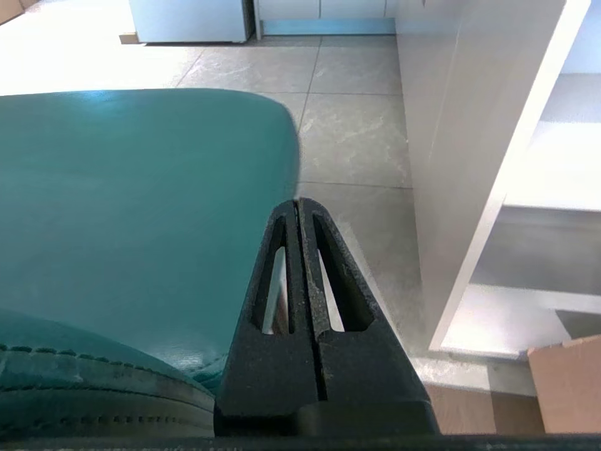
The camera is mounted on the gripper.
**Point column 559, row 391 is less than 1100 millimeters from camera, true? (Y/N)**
Y

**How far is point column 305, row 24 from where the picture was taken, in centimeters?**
Maybe 209.9 centimeters.

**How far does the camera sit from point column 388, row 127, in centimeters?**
The depth is 151.0 centimeters.

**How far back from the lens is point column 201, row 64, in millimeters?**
The depth is 1947 millimeters.

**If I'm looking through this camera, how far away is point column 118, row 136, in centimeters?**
31.7 centimeters from the camera.

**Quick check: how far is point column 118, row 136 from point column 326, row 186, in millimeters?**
About 1016 millimeters.

